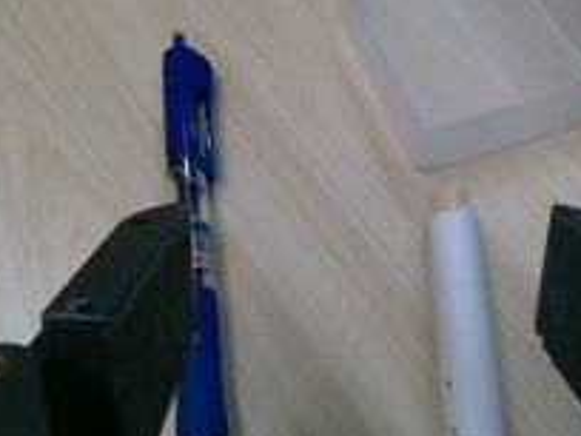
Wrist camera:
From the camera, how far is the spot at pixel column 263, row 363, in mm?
Somewhere near 154 mm.

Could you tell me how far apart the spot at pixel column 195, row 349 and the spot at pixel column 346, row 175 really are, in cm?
I get 6.6 cm.

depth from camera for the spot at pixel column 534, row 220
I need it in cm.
16.7 cm, roughly.

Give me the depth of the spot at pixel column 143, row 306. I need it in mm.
It's about 76 mm away.

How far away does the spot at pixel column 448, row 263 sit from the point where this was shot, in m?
Close to 0.152 m.

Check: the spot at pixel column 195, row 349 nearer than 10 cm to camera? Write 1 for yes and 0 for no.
0

